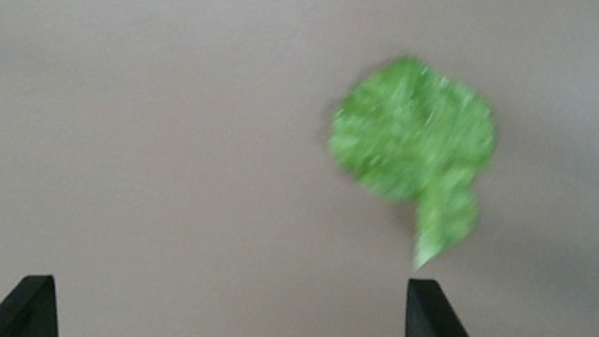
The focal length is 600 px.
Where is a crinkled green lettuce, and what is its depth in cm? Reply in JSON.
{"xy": [411, 130], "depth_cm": 48.5}
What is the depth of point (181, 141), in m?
0.520
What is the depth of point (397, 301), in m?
0.502
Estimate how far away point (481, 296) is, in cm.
49.2
